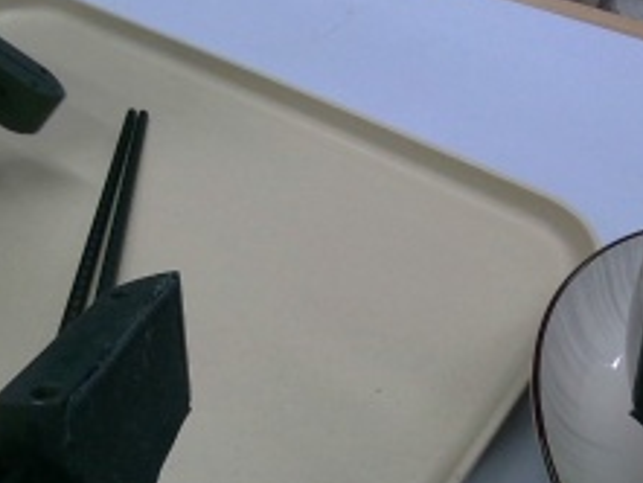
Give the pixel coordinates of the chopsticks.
(x=103, y=219)

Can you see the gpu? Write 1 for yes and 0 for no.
0

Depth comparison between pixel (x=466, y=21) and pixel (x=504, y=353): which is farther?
pixel (x=466, y=21)

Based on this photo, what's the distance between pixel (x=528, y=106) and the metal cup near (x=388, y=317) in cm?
not in frame

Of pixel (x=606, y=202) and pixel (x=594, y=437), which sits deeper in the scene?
pixel (x=606, y=202)

